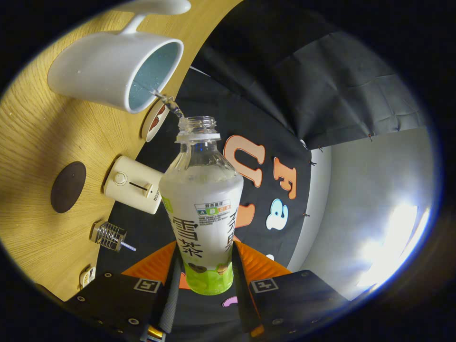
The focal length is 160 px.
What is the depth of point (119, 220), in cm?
50.8
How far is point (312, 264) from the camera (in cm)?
133.1
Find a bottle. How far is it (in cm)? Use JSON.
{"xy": [202, 182], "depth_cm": 8.0}
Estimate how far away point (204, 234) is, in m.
0.092
